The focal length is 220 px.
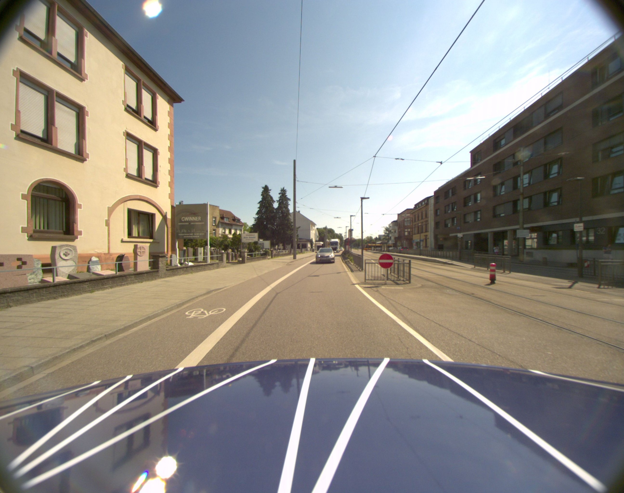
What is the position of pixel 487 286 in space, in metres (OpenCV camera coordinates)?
(7.13, 1.54, 8.99)

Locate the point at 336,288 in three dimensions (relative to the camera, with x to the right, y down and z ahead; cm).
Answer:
(90, 154, 846)

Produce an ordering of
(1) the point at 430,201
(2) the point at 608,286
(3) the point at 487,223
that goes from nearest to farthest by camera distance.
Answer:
(2) the point at 608,286 → (3) the point at 487,223 → (1) the point at 430,201

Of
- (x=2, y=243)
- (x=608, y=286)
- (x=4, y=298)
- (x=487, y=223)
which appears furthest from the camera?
(x=487, y=223)

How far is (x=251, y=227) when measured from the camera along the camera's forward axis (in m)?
53.1

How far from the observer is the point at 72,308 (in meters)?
5.61

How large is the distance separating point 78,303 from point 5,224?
13.0 feet

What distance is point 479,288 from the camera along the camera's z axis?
8833mm

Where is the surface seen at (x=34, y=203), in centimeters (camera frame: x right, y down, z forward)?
(-1030, -169, 811)

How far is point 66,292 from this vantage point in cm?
601

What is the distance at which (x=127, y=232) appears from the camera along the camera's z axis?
1139cm

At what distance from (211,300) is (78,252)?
6.64 m

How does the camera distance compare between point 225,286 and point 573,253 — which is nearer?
point 225,286

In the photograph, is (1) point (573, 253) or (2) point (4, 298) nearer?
(2) point (4, 298)

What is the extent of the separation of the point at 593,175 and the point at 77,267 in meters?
34.3

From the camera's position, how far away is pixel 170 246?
531 inches

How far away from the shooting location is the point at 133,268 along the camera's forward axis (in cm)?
903

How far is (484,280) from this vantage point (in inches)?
416

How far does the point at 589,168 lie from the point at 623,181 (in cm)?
283

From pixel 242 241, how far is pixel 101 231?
1488 cm

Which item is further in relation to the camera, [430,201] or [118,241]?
[430,201]

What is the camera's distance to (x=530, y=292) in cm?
782

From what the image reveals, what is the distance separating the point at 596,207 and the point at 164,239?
33.1m
